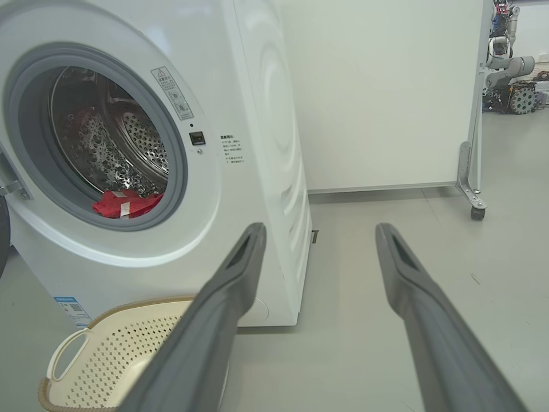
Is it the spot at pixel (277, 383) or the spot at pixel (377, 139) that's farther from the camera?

spot at pixel (377, 139)

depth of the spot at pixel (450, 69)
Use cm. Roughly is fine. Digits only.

83

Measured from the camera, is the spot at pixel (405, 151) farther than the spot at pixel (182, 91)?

yes

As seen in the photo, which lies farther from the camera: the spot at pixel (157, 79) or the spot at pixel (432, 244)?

spot at pixel (432, 244)

